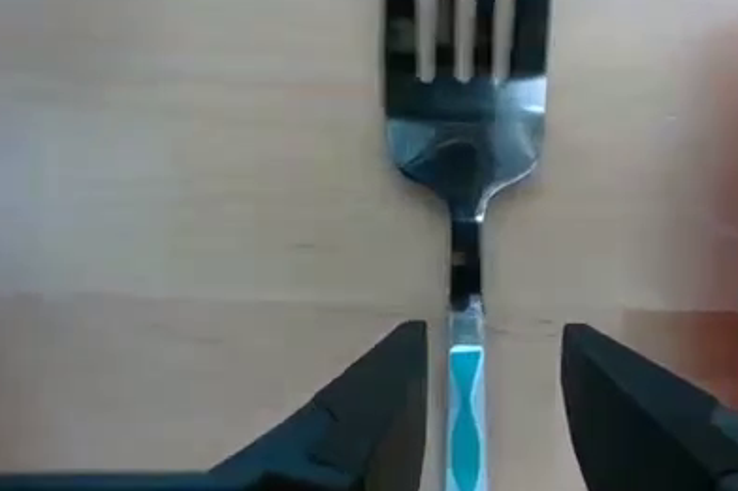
the silver fork @ (469, 121) lateral offset: 0.005 metres to the left
the silver fork @ (469, 121) depth: 0.107 metres
